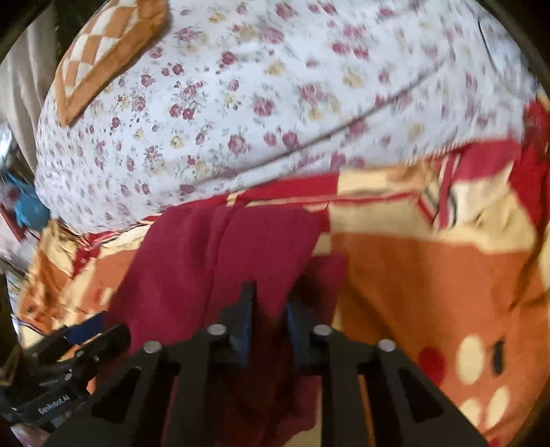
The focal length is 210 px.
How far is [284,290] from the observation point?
12.0 centimetres

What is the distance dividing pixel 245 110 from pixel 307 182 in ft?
0.410

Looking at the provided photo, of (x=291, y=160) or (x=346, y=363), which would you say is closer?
(x=346, y=363)

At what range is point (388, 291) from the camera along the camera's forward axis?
0.471 ft

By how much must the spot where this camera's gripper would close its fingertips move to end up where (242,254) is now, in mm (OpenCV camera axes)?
(-17, -23, 16)

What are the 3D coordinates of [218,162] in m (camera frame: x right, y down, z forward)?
(-0.064, -0.098, 0.269)

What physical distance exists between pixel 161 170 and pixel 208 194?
0.294 feet

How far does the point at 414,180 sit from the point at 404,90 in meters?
0.117

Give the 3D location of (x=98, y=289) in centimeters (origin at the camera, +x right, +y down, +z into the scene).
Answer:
(-32.1, 10.5, 30.0)

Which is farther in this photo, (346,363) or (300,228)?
(300,228)

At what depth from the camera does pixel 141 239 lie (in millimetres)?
339

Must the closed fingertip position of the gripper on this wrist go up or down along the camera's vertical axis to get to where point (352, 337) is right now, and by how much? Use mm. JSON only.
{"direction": "down", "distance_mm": 37}

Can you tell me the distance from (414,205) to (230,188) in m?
0.244

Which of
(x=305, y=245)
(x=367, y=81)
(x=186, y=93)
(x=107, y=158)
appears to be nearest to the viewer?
(x=305, y=245)

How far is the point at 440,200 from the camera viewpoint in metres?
0.162

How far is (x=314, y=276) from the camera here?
0.148 m

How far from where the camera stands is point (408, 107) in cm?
18.1

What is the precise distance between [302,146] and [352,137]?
2.57 inches

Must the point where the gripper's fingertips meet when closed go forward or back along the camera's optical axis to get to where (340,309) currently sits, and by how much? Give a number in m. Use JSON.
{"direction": "forward", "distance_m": 0.020}

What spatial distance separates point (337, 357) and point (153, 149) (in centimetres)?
36.2

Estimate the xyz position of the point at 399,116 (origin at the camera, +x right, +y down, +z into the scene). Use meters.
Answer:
(0.166, -0.147, 0.193)

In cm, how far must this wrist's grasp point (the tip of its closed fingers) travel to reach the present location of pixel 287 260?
2.4

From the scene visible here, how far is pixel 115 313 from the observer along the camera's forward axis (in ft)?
0.478

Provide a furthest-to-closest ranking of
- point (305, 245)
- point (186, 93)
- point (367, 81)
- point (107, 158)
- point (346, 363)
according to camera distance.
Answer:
point (107, 158) → point (186, 93) → point (367, 81) → point (305, 245) → point (346, 363)

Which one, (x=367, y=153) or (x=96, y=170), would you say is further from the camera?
(x=96, y=170)

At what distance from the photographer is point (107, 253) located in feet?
1.247

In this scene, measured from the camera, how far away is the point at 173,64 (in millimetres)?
234
